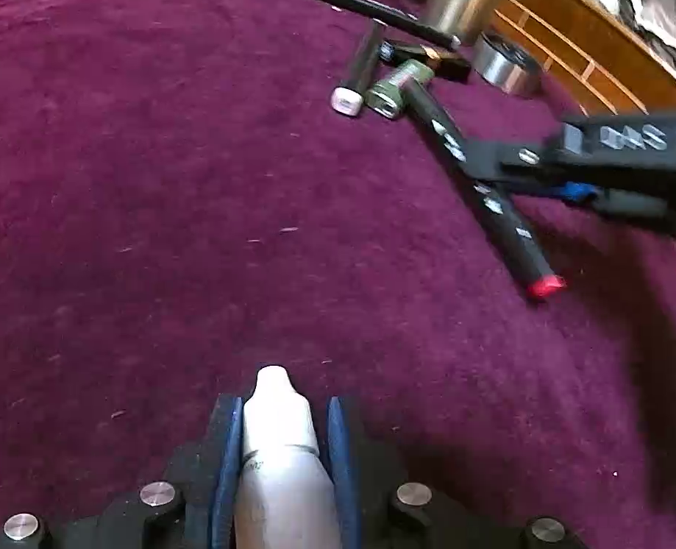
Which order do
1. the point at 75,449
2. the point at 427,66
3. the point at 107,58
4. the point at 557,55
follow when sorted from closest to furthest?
1. the point at 75,449
2. the point at 107,58
3. the point at 427,66
4. the point at 557,55

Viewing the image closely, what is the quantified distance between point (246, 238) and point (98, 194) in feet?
0.207

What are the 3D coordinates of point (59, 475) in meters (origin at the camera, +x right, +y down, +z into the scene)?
(-0.077, 0.056, 0.100)

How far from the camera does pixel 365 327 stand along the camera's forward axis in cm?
16.6

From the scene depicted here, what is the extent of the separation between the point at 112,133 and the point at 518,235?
0.620 ft

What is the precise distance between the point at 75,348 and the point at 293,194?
11.1 cm

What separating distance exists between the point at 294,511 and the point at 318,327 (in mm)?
81

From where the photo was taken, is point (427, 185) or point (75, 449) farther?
point (427, 185)

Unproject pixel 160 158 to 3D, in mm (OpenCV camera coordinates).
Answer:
(-76, -51, 181)

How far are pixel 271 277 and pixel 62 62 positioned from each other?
182 millimetres

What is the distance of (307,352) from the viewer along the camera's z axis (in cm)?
15.2

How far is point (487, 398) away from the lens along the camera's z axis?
0.547 ft

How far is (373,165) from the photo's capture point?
22.5cm

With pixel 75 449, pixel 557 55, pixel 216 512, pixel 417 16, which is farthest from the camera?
pixel 557 55

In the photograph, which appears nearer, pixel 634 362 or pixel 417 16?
pixel 634 362

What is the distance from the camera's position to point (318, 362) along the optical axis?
0.151m

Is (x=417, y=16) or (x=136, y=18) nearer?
(x=136, y=18)

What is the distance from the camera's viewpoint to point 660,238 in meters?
0.322

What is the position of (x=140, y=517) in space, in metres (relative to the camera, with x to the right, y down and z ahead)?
(-0.033, 0.041, 0.063)

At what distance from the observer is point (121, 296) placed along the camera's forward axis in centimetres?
13.9

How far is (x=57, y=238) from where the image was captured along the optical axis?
14.2cm

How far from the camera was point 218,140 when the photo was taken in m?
0.199

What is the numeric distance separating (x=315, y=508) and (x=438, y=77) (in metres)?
0.319
